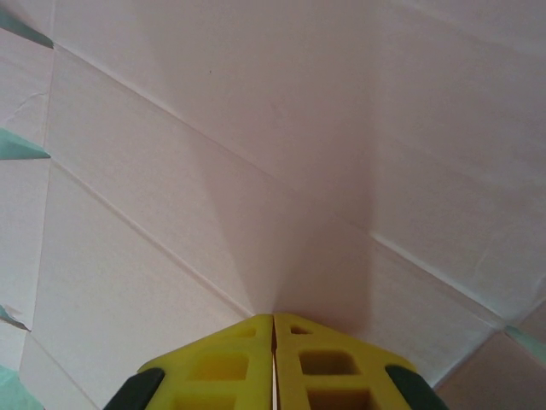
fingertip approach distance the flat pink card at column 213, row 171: 0.021 metres.
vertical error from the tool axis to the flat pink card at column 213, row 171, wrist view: 0.039 metres up.
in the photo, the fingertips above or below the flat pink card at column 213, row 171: Below.
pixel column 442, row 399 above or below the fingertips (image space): Below.
